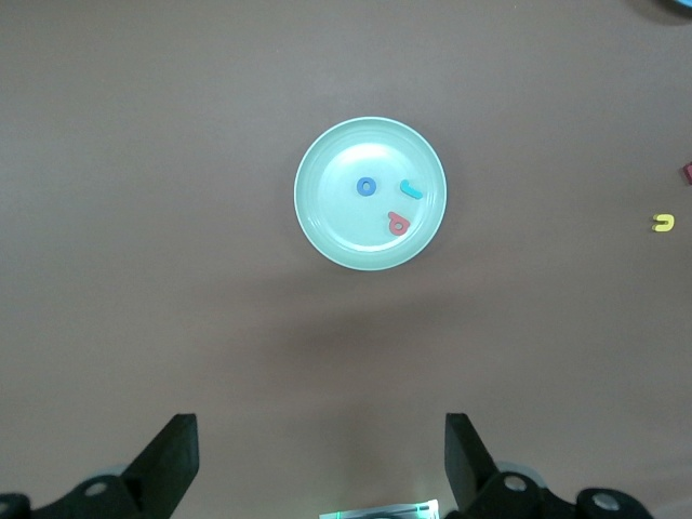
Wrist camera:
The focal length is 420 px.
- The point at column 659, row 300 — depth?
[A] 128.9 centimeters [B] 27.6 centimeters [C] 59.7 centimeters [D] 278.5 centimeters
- C
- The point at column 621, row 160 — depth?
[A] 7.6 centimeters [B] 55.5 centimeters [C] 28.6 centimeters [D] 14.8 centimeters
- B
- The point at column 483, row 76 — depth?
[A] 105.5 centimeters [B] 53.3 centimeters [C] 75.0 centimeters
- B
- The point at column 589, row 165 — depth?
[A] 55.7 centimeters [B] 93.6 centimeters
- A
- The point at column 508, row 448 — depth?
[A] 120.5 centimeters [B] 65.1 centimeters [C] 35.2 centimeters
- B
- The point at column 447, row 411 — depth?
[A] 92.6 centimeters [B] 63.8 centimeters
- B
